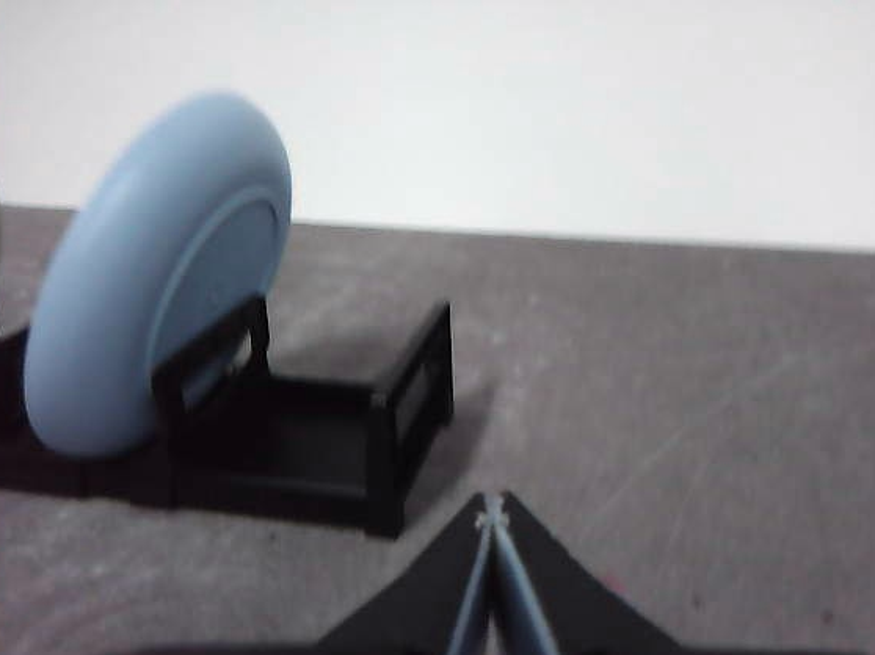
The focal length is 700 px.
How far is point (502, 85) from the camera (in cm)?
74.1
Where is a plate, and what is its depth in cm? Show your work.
Location: (176, 238)
Edges: (32, 426), (272, 126)
Size in pixels = √((272 − 32)² + (426 − 126)²) = 384 px
Physical size ≈ 17.5 cm
Depth = focal length × physical size / size in pixels = 700 × 17.5 / 384 = 31.9 cm
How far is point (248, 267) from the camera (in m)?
0.388
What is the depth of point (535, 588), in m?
0.093
